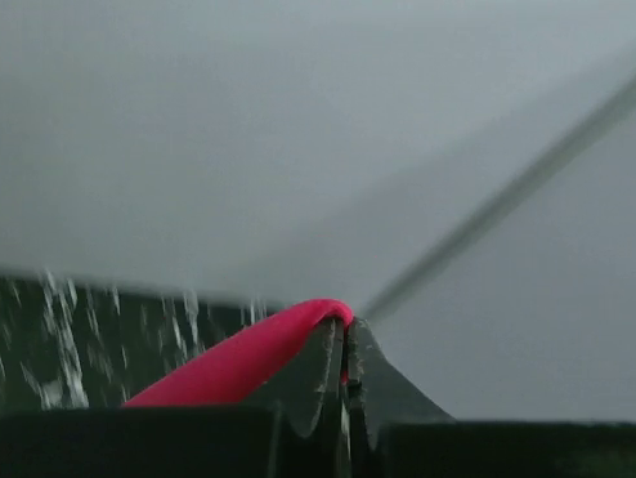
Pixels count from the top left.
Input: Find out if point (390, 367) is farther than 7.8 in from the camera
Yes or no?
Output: No
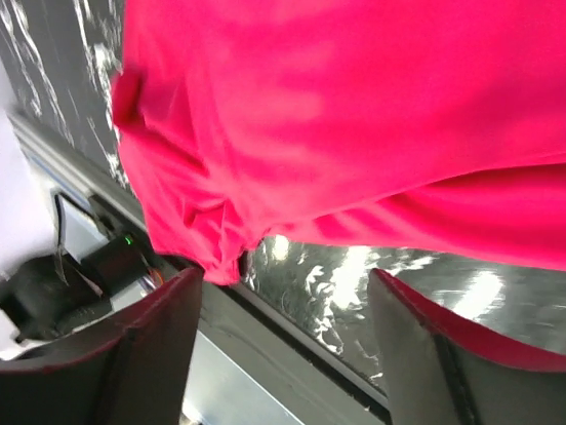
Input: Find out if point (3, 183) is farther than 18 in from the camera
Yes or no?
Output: Yes
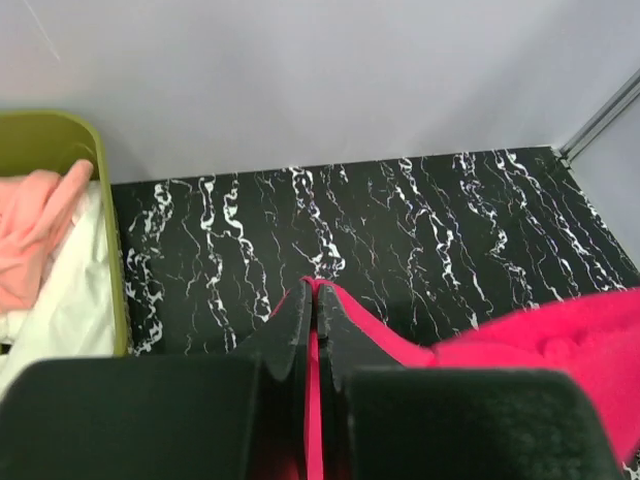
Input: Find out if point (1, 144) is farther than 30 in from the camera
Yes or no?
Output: No
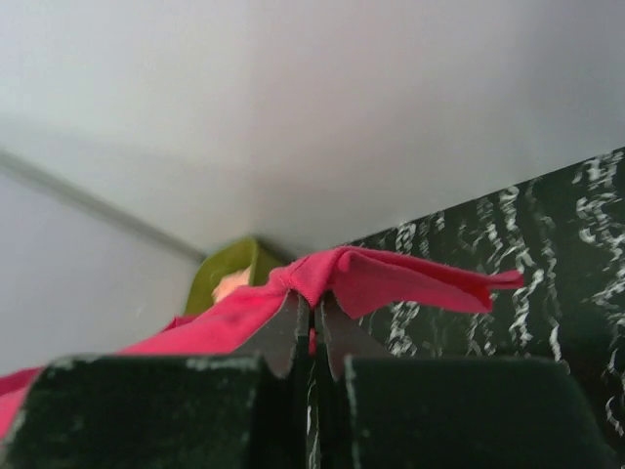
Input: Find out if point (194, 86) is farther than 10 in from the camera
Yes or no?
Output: Yes
